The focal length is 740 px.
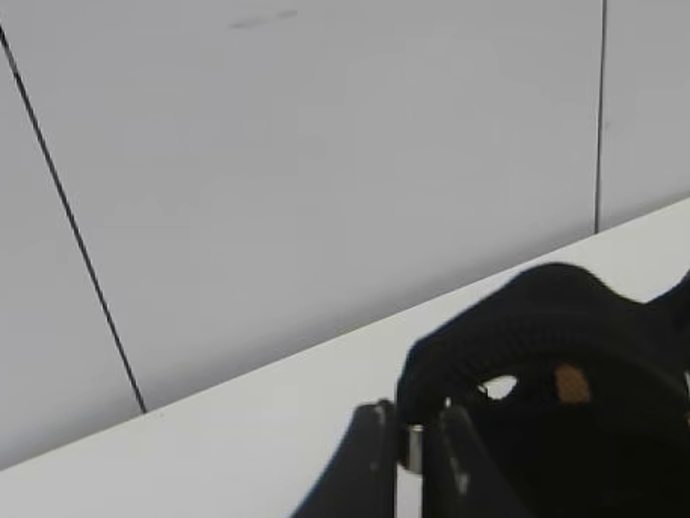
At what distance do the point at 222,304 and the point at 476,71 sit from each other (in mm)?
233

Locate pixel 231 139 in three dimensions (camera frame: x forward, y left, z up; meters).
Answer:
(0.455, 0.068, 0.072)

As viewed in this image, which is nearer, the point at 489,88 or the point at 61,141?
the point at 61,141

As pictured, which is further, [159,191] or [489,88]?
[489,88]

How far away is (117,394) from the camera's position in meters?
0.494

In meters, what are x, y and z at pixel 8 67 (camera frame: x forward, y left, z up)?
(0.390, 0.169, 0.096)

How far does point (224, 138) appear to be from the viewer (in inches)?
17.84

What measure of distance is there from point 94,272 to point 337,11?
213 millimetres

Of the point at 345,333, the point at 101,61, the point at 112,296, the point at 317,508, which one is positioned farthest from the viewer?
the point at 345,333

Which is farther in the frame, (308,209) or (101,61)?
(308,209)

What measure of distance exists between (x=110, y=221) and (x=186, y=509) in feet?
0.558

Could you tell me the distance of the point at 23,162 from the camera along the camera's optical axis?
412 mm

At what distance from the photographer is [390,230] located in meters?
0.533

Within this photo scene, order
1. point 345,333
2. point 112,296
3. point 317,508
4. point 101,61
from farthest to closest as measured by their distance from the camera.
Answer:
point 345,333 → point 112,296 → point 101,61 → point 317,508

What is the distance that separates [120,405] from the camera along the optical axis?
1.635ft

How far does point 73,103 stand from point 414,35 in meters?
0.208

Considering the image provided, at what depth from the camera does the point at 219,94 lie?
441 mm

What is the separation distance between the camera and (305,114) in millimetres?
468

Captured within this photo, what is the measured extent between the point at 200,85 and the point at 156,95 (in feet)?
0.082

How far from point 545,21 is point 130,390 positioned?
1.226 ft

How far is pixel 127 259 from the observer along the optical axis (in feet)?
1.511

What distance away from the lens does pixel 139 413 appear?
50.6 centimetres

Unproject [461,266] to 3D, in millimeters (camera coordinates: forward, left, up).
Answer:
(576, -91, -6)
